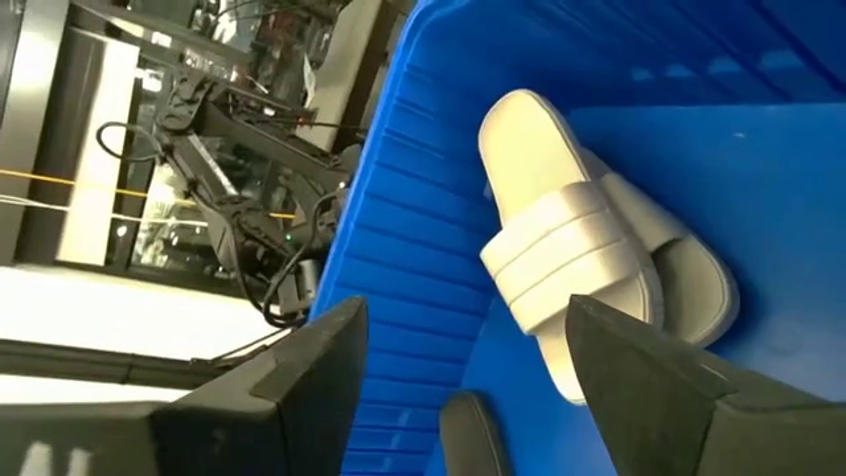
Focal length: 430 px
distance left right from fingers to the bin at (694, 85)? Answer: The left-right offset of the bin at (694, 85) with respect to the end effector is 18.5 cm to the right.
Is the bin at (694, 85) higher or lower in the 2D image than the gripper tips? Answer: The bin at (694, 85) is higher in the 2D image.
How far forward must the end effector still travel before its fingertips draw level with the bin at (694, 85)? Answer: The forward offset of the bin at (694, 85) from the gripper's fingertips along the approach axis is 23.9 cm.
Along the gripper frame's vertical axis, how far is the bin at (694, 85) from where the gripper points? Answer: In the gripper's frame, the bin at (694, 85) sits relative to its pointing line, up or down, at 5.1 cm up.
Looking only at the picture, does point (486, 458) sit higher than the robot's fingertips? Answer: No.
